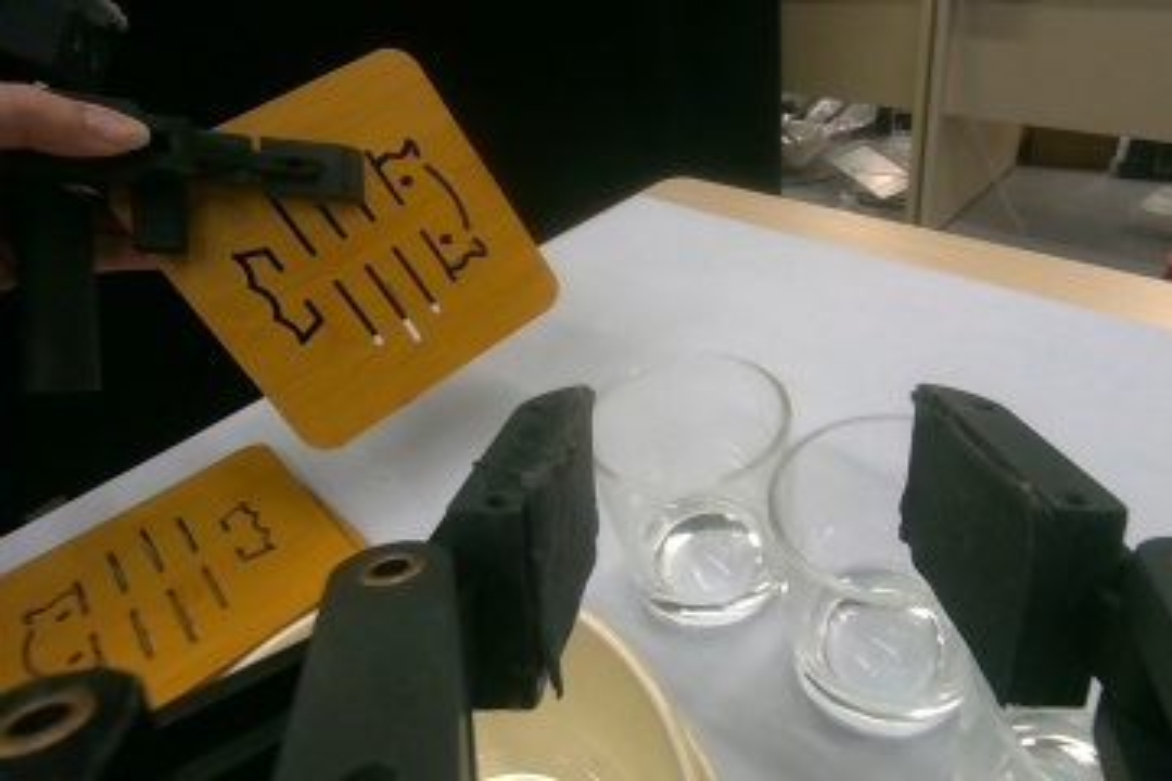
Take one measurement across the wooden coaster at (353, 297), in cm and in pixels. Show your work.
Real size: about 13.9 cm
Opposite edges: (214, 331), (477, 156)
Size in the image = sqrt((477 - 214)^2 + (331 - 156)^2) = 316 px
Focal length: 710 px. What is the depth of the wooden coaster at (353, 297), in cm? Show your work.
Distance from the camera = focal length * real size / size in the image = 710 * 13.9 / 316 = 31.2 cm
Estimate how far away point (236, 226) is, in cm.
29.9
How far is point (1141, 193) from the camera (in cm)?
194.7
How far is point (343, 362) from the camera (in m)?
0.321
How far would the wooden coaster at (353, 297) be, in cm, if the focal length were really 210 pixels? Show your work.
Distance from the camera = focal length * real size / size in the image = 210 * 13.9 / 316 = 9.2 cm
